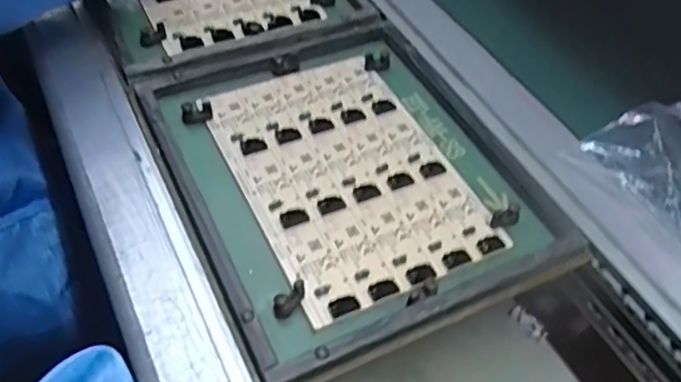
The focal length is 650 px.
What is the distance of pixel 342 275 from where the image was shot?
0.362 m

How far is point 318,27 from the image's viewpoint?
1.669 ft

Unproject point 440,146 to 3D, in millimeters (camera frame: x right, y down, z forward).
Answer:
(68, -30, 435)

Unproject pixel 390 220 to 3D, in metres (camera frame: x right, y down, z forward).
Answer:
(0.030, 0.018, 0.389)

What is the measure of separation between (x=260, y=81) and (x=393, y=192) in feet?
0.449

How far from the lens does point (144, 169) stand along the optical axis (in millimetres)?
400

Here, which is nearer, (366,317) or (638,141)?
(366,317)

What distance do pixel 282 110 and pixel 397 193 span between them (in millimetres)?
106

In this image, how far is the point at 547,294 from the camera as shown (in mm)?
470

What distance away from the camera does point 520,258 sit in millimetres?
367

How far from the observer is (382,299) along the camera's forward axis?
0.350 m

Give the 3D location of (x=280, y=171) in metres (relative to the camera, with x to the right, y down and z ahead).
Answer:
(-0.037, -0.013, 0.411)

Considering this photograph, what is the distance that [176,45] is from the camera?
489 millimetres

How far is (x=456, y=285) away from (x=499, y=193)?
0.264 ft

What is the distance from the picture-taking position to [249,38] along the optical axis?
492mm

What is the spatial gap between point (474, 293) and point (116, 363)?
0.185m

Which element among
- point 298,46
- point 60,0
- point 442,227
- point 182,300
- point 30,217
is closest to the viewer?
point 182,300

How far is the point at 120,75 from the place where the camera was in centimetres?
47.1

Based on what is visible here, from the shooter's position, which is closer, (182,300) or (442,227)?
(182,300)

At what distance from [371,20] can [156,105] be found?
0.597 feet

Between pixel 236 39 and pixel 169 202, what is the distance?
6.42 inches

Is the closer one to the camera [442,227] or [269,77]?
[442,227]

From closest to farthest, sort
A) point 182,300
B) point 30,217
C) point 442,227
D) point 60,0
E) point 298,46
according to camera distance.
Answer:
1. point 182,300
2. point 442,227
3. point 60,0
4. point 298,46
5. point 30,217
